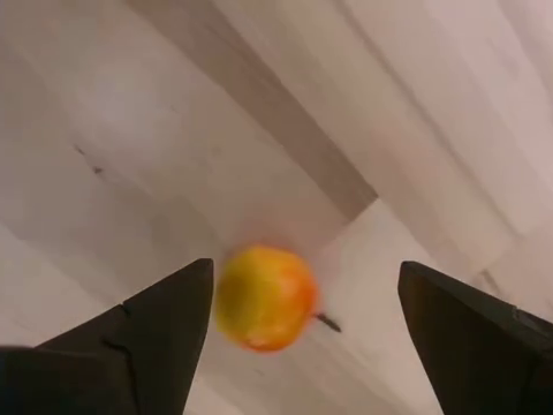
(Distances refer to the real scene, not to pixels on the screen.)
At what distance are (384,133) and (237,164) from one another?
1.86 inches

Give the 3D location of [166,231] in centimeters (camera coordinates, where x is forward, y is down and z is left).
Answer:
(12.1, 0.8, 3.6)

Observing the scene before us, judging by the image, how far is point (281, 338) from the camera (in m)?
0.113

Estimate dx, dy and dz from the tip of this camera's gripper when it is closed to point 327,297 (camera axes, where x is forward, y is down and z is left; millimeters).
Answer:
(24, 13, -7)

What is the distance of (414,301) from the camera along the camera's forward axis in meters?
0.096

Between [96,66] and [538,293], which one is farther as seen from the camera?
[538,293]

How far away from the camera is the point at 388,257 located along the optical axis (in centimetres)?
13.1

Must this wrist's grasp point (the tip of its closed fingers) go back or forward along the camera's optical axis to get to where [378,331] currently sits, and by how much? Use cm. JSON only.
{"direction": "forward", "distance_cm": 3.0}

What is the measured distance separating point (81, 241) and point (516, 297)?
15.8cm

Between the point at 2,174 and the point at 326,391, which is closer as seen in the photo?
the point at 2,174

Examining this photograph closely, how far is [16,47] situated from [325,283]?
0.385ft

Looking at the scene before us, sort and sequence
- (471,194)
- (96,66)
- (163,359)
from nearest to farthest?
1. (163,359)
2. (96,66)
3. (471,194)

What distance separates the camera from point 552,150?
0.125m

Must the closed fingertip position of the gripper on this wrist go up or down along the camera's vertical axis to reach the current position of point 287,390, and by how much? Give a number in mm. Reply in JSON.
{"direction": "down", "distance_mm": 52}

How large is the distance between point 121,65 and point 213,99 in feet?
0.090

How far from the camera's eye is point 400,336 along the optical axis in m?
0.141

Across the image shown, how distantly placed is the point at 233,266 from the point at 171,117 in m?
0.050

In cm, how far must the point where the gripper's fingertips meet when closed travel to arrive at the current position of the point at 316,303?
2.9

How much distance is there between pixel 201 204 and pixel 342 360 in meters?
0.080

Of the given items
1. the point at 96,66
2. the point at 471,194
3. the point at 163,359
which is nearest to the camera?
the point at 163,359

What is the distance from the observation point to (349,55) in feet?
0.364

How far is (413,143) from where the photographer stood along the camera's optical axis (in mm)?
120

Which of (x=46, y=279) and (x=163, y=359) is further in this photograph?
(x=46, y=279)

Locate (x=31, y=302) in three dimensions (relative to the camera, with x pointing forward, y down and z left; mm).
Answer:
(123, 32, 81)

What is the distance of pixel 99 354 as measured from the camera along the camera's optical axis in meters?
0.056

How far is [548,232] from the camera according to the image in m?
0.134

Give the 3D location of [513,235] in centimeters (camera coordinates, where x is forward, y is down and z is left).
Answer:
(13.3, 1.0, -8.5)
